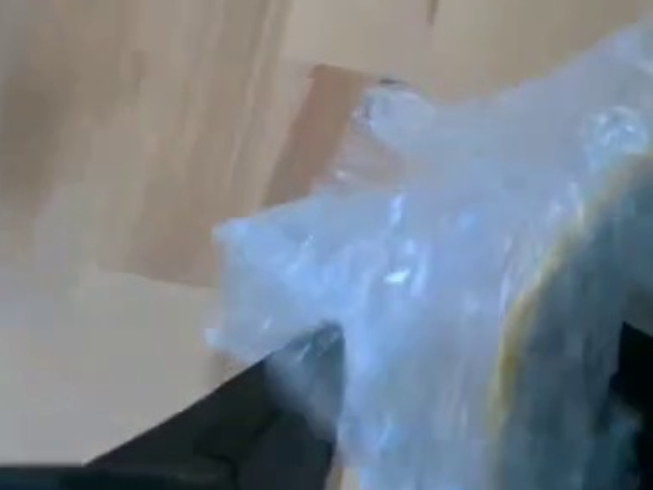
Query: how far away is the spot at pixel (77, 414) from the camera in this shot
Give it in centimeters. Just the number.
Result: 16.7
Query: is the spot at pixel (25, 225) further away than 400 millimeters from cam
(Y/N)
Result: N
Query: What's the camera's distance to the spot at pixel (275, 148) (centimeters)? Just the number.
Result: 16.4
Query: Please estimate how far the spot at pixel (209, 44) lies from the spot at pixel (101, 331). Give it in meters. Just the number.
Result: 0.086
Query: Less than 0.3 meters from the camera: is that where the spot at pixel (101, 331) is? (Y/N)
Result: Y
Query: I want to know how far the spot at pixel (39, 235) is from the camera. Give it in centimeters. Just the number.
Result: 17.0
